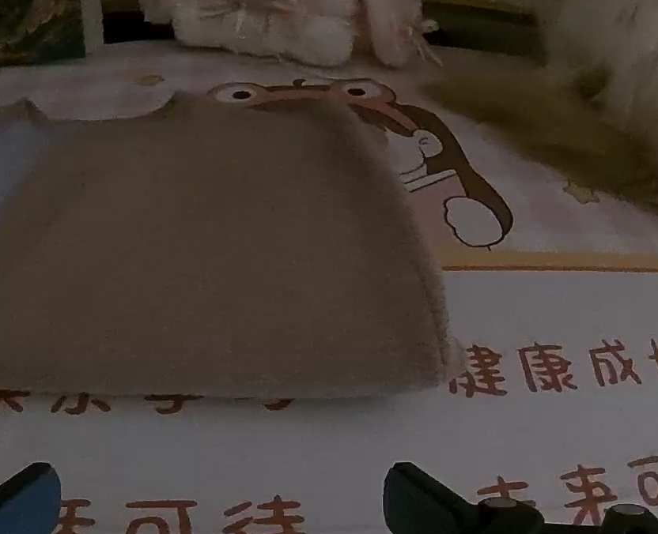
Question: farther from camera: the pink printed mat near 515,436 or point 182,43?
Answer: point 182,43

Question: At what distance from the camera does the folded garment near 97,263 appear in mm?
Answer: approx. 262 mm

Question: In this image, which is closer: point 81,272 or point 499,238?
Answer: point 81,272

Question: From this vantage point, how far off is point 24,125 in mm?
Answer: approx. 351 mm

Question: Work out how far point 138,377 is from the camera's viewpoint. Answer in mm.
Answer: approx. 215 mm

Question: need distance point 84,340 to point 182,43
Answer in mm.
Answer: approx. 366 mm

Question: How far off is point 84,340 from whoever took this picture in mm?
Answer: approx. 226 mm

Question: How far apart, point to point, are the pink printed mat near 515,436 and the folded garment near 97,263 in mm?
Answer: approx. 200 mm

